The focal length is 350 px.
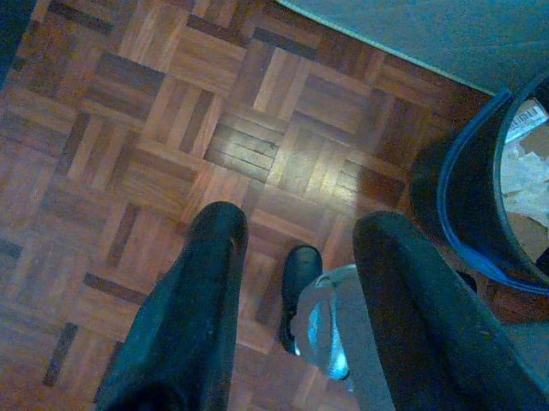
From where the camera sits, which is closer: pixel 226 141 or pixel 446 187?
pixel 446 187

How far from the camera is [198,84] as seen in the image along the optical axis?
2.112 ft

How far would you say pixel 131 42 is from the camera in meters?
0.642

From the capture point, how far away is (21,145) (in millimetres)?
647

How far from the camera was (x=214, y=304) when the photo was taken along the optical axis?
0.198ft

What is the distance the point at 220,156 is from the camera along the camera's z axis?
64.9 centimetres

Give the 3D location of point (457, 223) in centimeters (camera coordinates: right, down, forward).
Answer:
(24.1, 2.2, 46.8)

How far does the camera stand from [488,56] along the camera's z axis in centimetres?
54.8

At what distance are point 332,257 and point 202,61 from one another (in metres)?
0.442

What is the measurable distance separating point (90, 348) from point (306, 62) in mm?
671

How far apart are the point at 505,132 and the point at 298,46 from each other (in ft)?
1.312

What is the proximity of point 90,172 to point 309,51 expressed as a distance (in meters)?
0.471

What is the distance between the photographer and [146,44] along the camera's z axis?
64.1 centimetres

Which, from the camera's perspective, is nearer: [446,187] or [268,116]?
[446,187]

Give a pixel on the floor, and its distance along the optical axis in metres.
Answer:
(172, 138), 0.645 metres

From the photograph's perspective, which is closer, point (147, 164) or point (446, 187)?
point (446, 187)

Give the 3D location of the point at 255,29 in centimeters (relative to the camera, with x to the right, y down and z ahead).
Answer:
(-4.6, -32.9, 63.5)

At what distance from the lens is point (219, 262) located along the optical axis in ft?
0.230
